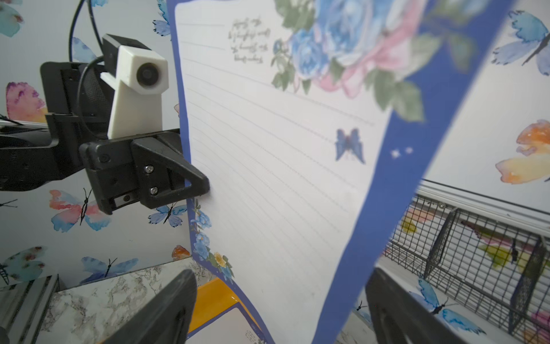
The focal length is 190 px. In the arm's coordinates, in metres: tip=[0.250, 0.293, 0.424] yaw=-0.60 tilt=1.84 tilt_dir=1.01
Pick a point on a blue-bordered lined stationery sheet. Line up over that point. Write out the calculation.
Blue-bordered lined stationery sheet: pixel (321, 90)
Spot straight below the gripper: (277, 280)
Error right in the image ≈ 0.004 m
Error up in the image ≈ -0.002 m
Image right, in the arm's axes = (cos(yaw), sin(yaw)) = (cos(-0.60), sin(-0.60)) = (0.825, -0.565)
Image up, in the arm's axes = (-sin(yaw), cos(yaw)) = (0.565, 0.825)
Move = error right × image right + error up × image up = 0.004 × (0.825, -0.565) + (-0.002) × (0.565, 0.825) = (0.002, -0.004) m
Target = tip + move = (0.250, 0.293) + (0.002, -0.004) = (0.252, 0.289) m
Distance to move = √(0.002² + (-0.004)²) = 0.004 m
Lined up before moving (within 0.02 m)? 0.004 < 0.02, so yes
